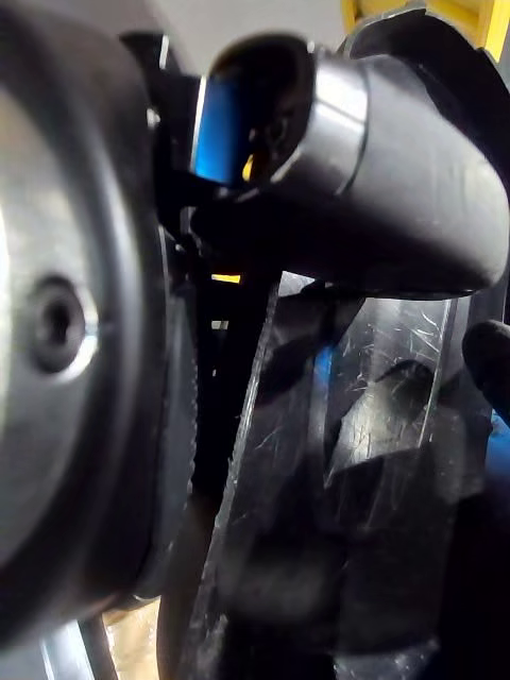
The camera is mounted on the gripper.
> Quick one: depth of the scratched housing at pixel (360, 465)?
About 0.147 metres.
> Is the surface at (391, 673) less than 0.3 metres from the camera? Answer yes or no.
Yes.
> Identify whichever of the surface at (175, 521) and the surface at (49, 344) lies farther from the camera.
The surface at (175, 521).
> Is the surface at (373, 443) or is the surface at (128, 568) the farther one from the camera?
The surface at (373, 443).
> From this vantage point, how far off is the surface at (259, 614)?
About 0.123 metres.
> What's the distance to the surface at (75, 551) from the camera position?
About 0.043 metres.
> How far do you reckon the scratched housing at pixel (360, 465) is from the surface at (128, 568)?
About 0.116 metres.
